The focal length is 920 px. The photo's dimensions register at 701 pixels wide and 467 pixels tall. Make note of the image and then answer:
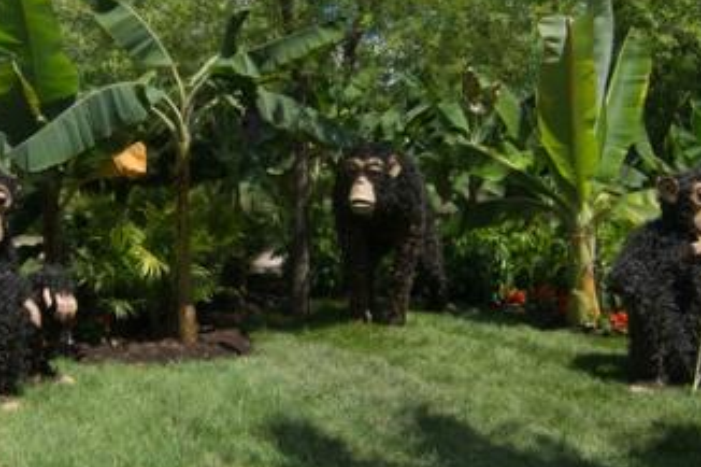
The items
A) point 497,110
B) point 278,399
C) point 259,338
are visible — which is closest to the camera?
point 278,399

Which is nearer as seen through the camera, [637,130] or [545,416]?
[545,416]

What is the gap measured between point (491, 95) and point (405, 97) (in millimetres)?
1140

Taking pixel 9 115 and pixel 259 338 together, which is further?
pixel 259 338

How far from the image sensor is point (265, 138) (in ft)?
27.4

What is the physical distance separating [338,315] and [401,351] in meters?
1.76

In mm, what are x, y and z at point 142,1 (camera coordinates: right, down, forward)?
(-2195, -2458, 9448)

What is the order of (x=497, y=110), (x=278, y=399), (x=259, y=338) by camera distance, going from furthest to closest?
(x=497, y=110), (x=259, y=338), (x=278, y=399)

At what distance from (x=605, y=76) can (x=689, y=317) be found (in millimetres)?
2801

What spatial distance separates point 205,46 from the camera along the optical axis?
28.4ft

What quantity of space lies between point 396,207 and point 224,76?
197 centimetres

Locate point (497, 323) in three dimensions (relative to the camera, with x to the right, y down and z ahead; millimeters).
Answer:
(1412, 861, 9146)

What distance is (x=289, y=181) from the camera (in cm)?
1011

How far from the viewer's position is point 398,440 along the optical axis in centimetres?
516

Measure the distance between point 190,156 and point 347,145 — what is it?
134 cm

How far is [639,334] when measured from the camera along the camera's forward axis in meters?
6.42

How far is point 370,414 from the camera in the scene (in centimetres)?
558

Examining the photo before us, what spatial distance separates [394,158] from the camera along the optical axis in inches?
323

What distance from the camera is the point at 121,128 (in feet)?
21.3

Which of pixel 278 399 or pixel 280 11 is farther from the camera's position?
pixel 280 11

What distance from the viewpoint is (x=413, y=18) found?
30.1 ft

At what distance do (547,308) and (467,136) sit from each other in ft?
6.67

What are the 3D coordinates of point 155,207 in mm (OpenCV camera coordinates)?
(-1690, -223, 7889)
